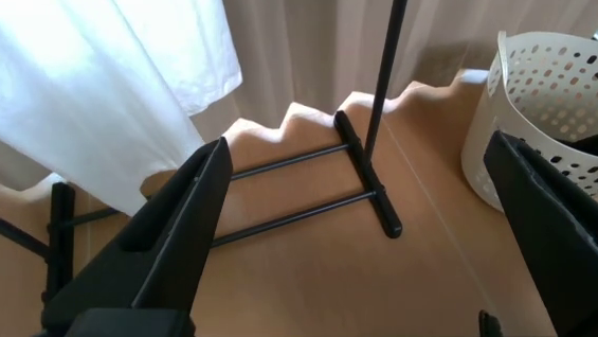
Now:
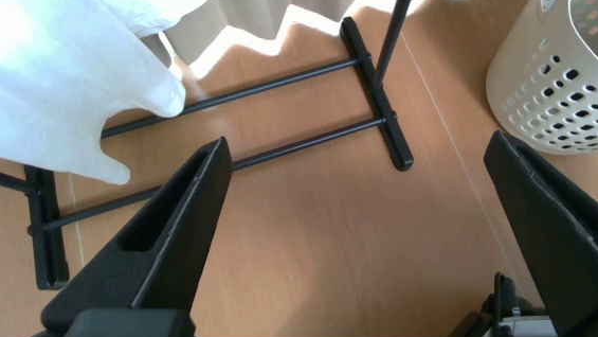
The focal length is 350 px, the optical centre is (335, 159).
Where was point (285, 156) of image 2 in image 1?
[286, 226]
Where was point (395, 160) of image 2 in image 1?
[386, 228]
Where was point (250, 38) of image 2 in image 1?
[258, 128]
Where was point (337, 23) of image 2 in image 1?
[331, 117]
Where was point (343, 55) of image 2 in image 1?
[337, 141]
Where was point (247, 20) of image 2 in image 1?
[256, 114]
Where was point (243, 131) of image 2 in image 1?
[249, 206]
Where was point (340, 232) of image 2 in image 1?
[337, 296]
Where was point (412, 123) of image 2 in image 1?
[399, 196]
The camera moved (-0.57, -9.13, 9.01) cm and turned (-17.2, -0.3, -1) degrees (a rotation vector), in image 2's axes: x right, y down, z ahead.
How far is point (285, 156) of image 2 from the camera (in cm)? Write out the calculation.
Match in image 1: (286, 226)
Lens distortion: small
Without the rotation = (286, 226) rotated by (17.2, 0.3, 1) degrees = (288, 119)
Shift in y = 119 - 156 = -37 px
Pixels from centre = 119 - 159 = -40 px
Depth = (focal length * move down - pixels from centre * move ahead) / shift = (350 * (-9.13) - (-40) * 9.01) / (-37) = (-3195.5 - (-360.4)) / (-37) = -2835.1 / (-37) = 76.6 cm
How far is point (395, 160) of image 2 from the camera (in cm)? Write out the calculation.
Match in image 1: (386, 228)
Lens distortion: small
Without the rotation = (386, 228) rotated by (17.2, 0.3, 1) degrees = (387, 123)
Shift in y = 123 - 160 = -37 px
Pixels from centre = 123 - 159 = -36 px
Depth = (focal length * move down - pixels from centre * move ahead) / shift = (350 * (-9.13) - (-36) * 9.01) / (-37) = (-3195.5 - (-324.36)) / (-37) = -2871.14 / (-37) = 77.6 cm
